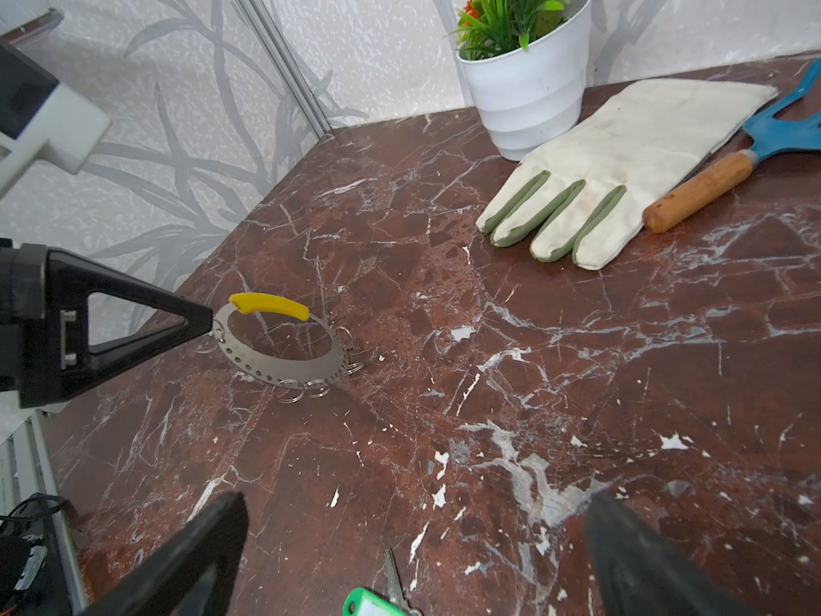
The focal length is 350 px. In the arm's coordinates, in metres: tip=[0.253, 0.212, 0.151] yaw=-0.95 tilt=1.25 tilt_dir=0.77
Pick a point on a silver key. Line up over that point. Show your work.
Silver key: pixel (394, 589)
Spot straight below the gripper: (512, 582)
Error right in the picture ≈ -0.072 m
Error up in the picture ≈ 0.000 m
Picture right, in the arm's axes = (cos(yaw), sin(yaw)) = (cos(-0.95), sin(-0.95)) = (0.582, -0.813)
Picture up, in the arm's axes = (-sin(yaw), cos(yaw)) = (0.813, 0.582)
Move = error right × picture right + error up × picture up = -0.072 × (0.582, -0.813) + 0.000 × (0.813, 0.582) = (-0.042, 0.059) m
New position = tip + move = (0.253, 0.212) + (-0.042, 0.059) = (0.211, 0.271) m
Distance to move = √((-0.042)² + 0.059²) = 0.072 m
Already lined up (within 0.02 m)? 0.072 ≥ 0.02, so no
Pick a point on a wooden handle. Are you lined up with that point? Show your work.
Wooden handle: pixel (726, 174)
Spot straight below the gripper: (512, 582)
Error right in the picture ≈ 0.212 m
Error up in the picture ≈ 0.221 m
Picture right, in the arm's axes = (cos(yaw), sin(yaw)) = (cos(-0.95), sin(-0.95)) = (0.582, -0.813)
Picture up, in the arm's axes = (-sin(yaw), cos(yaw)) = (0.813, 0.582)
Move = error right × picture right + error up × picture up = 0.212 × (0.582, -0.813) + 0.221 × (0.813, 0.582) = (0.303, -0.044) m
New position = tip + move = (0.253, 0.212) + (0.303, -0.044) = (0.556, 0.168) m
Distance to move = √(0.303² + (-0.044)²) = 0.306 m
Lined up (within 0.02 m)? 0.306 ≥ 0.02, so no
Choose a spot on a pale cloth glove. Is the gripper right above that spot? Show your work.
Pale cloth glove: pixel (630, 152)
Spot straight below the gripper: (512, 582)
Error right in the picture ≈ 0.176 m
Error up in the picture ≈ 0.296 m
Picture right, in the arm's axes = (cos(yaw), sin(yaw)) = (cos(-0.95), sin(-0.95)) = (0.582, -0.813)
Picture up, in the arm's axes = (-sin(yaw), cos(yaw)) = (0.813, 0.582)
Move = error right × picture right + error up × picture up = 0.176 × (0.582, -0.813) + 0.296 × (0.813, 0.582) = (0.343, 0.029) m
New position = tip + move = (0.253, 0.212) + (0.343, 0.029) = (0.596, 0.241) m
Distance to move = √(0.343² + 0.029²) = 0.344 m
Lined up (within 0.02 m)? 0.344 ≥ 0.02, so no
